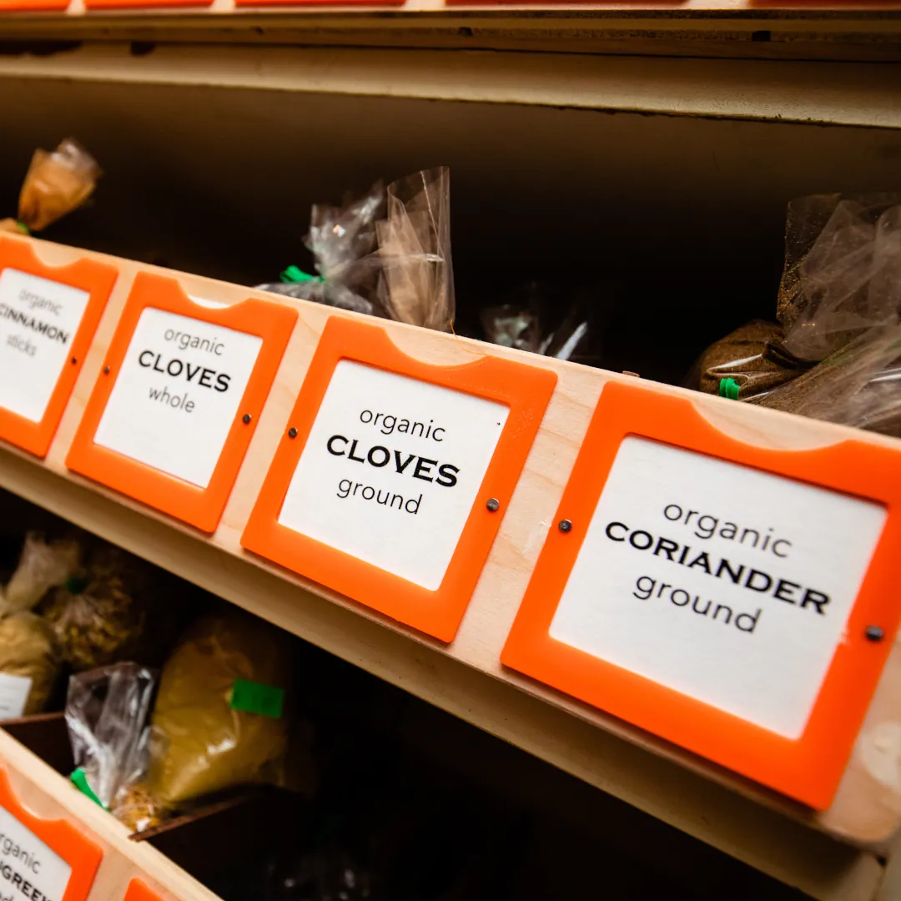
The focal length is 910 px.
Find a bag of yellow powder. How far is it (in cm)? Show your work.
Location: (221, 709)
Edges: (183, 802), (254, 617)
Apparent size = √((254 − 183)² + (802 − 617)²) = 198 px
Real size ≈ 9.7 cm
Depth = focal length × real size ÷ apparent size = 910 × 9.7 ÷ 198 = 44.6 cm
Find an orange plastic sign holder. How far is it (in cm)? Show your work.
Location: (480, 519)
Edges: (336, 589), (482, 357)
Apparent size = √((482 − 336)² + (589 − 357)²) = 274 px
Real size ≈ 9.4 cm
Depth = focal length × real size ÷ apparent size = 910 × 9.4 ÷ 274 = 31.2 cm
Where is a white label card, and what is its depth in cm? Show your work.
Location: (718, 581)
Edges: (583, 548), (848, 612)
Apparent size = √((848 − 583)² + (612 − 548)²) = 273 px
Real size ≈ 8.3 cm
Depth = focal length × real size ÷ apparent size = 910 × 8.3 ÷ 273 = 27.7 cm
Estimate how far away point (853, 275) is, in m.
0.309
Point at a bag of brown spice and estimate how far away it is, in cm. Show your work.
Location: (112, 611)
Edges: (48, 621), (175, 606)
Apparent size = √((175 − 48)² + (621 − 606)²) = 128 px
Real size ≈ 6.9 cm
Depth = focal length × real size ÷ apparent size = 910 × 6.9 ÷ 128 = 49.1 cm
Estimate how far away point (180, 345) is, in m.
0.367
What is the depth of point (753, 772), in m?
0.267
